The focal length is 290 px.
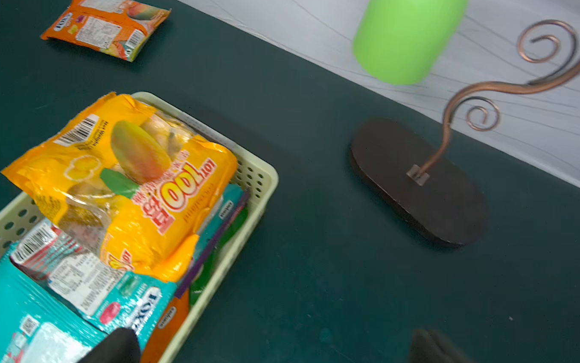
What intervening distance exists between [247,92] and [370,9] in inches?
10.70

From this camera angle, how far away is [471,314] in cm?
38.4

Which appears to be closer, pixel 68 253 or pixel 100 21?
pixel 68 253

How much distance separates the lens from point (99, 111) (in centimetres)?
29.5

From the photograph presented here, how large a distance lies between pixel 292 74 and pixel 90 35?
13.98 inches

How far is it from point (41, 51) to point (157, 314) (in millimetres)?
491

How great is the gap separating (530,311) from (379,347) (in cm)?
21.7

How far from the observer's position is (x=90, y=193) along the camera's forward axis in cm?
24.5

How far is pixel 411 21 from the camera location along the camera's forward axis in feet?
0.810

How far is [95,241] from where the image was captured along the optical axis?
24.5cm

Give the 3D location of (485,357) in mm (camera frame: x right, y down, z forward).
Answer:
(234, 198, 364)

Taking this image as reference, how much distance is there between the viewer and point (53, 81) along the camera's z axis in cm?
44.1

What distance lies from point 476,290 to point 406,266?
0.094 metres

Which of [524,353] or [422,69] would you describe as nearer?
[422,69]

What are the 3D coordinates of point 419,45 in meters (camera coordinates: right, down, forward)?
(0.111, -0.110, 0.259)

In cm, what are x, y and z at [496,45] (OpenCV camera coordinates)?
(28.3, -17.6, 41.8)

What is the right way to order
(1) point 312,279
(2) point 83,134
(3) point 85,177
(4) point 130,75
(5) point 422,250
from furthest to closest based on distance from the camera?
(4) point 130,75
(5) point 422,250
(1) point 312,279
(2) point 83,134
(3) point 85,177

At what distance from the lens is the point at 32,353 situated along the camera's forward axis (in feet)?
0.746

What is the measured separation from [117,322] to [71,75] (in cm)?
40.6

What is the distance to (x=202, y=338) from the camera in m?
0.318

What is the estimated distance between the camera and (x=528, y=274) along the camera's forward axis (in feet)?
1.397

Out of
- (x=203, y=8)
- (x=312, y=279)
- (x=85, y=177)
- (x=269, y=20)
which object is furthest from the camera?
(x=203, y=8)
